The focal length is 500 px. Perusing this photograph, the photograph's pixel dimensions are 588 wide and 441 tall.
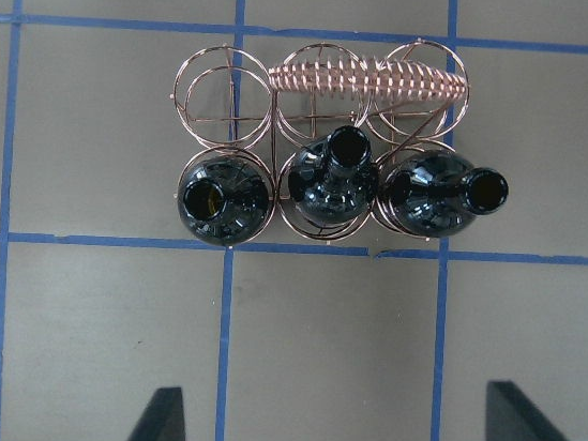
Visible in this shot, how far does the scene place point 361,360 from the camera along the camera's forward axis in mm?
549

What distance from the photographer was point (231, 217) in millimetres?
350

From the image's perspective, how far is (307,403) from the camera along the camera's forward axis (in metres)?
0.550

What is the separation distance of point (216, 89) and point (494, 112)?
30.7 centimetres

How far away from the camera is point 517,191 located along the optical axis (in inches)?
21.53

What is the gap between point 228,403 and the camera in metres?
0.549

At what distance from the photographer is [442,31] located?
21.27 inches

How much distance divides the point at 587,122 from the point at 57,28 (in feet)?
1.948

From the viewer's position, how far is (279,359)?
1.797 feet

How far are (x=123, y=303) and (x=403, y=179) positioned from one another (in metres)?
0.336

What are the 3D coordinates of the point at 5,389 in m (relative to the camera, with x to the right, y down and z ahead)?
(-0.314, 0.184, 0.545)

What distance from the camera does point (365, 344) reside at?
0.549 m

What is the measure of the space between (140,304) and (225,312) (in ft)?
0.304

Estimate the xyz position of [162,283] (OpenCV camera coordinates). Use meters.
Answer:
(-0.144, 0.068, 0.544)

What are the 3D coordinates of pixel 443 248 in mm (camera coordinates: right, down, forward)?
(165, 31, 546)

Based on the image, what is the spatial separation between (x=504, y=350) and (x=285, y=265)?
0.262 metres

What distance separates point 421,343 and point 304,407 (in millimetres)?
147

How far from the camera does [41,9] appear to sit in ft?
1.751
